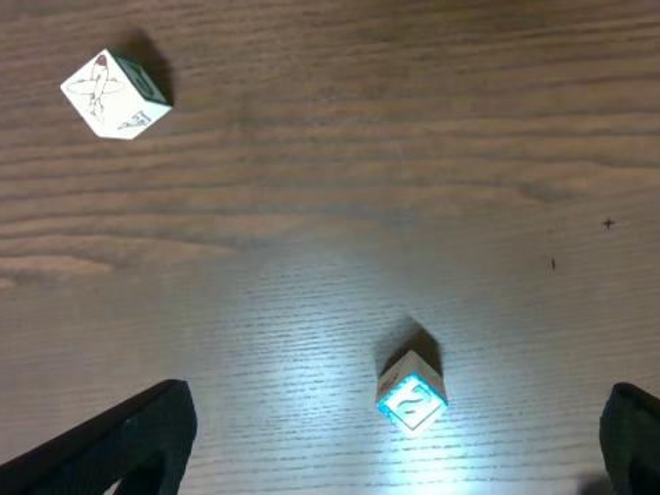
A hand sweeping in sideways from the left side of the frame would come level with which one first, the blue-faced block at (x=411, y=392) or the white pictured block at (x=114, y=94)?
The white pictured block
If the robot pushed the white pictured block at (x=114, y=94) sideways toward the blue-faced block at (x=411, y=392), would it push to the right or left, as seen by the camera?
Right
